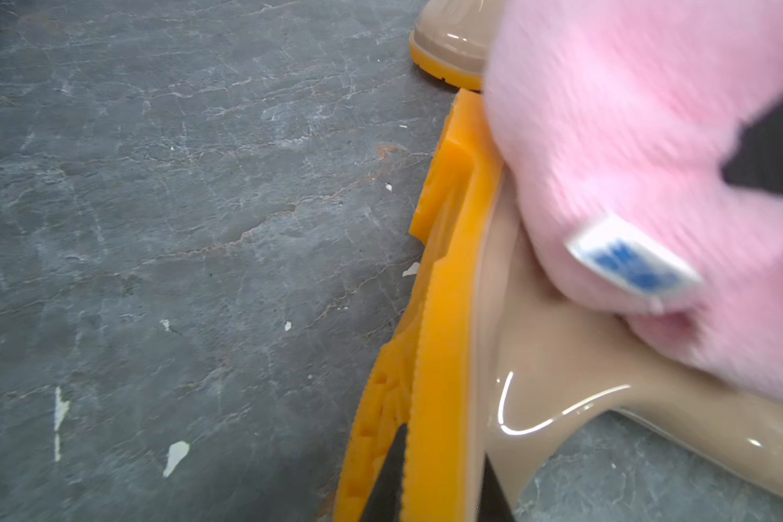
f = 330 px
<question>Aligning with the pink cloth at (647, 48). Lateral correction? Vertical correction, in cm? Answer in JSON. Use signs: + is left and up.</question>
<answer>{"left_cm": -5.4, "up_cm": 9.3}</answer>
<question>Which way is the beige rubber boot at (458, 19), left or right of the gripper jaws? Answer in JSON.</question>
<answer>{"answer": "right"}</answer>
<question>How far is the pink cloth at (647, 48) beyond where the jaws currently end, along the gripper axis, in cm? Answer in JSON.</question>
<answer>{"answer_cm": 3.6}</answer>
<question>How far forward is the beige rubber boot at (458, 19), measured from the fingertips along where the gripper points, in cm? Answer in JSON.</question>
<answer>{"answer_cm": 21.0}</answer>
